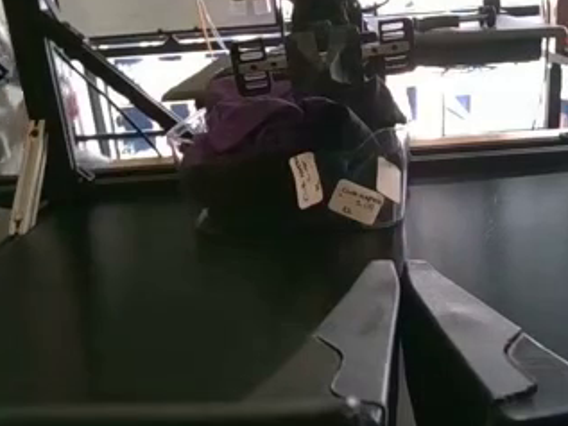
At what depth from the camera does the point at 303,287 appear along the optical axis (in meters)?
0.496

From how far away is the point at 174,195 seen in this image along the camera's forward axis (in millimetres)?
748

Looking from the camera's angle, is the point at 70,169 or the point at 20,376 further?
the point at 70,169

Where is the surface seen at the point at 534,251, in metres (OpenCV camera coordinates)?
(0.230, 0.035, 0.512)

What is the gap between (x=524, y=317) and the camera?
1.363 ft

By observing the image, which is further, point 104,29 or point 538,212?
point 104,29

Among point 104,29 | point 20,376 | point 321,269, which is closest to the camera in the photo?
point 20,376

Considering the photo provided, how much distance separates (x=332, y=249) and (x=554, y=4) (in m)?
2.070

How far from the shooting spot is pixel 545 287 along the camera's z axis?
1.478 feet

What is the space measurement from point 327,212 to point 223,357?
22.1 centimetres

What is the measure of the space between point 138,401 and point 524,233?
37.6 cm

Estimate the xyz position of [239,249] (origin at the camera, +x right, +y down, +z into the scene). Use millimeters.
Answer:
(-42, 35, 580)

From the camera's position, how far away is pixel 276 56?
57.4 cm

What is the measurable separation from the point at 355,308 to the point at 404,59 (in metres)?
0.526

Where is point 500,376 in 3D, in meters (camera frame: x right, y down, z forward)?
(0.024, 0.018, 0.062)

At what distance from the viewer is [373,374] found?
0.211ft

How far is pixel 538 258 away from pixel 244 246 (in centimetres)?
27.9

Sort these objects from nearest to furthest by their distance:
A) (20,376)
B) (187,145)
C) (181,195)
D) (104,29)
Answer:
(20,376) < (187,145) < (181,195) < (104,29)

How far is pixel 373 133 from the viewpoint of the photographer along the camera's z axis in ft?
1.904

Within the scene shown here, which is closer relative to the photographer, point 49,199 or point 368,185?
point 368,185

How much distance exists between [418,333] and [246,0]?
324.4cm

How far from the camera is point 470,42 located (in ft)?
3.413

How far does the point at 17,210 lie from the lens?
0.699 meters
